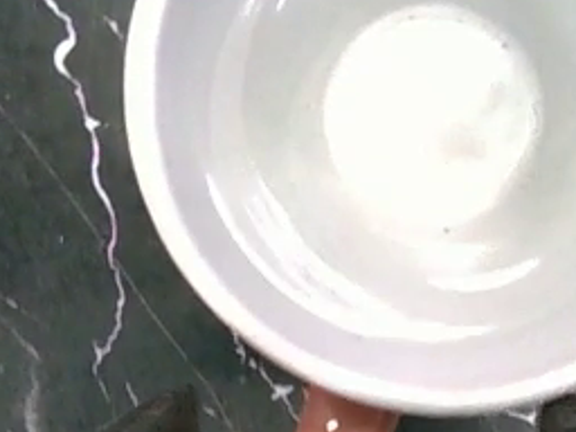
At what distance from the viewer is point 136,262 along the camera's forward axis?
9.30 inches

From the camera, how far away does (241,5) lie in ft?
0.47

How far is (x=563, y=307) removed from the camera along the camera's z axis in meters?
0.14

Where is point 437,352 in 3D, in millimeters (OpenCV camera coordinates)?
(21, 19, 134)

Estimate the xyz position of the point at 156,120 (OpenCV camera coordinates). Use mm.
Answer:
(-16, -12, 128)

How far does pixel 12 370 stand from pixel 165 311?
40mm

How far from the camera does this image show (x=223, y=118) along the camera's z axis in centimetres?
14.5

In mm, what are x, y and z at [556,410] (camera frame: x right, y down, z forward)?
(36, 26, 126)

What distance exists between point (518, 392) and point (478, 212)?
94 millimetres

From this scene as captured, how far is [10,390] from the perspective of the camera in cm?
24.3

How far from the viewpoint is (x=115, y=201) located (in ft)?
0.77

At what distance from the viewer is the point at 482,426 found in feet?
0.75

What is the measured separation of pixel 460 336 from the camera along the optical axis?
13.9 centimetres

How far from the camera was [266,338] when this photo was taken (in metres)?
0.13

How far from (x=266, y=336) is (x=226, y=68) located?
41 millimetres
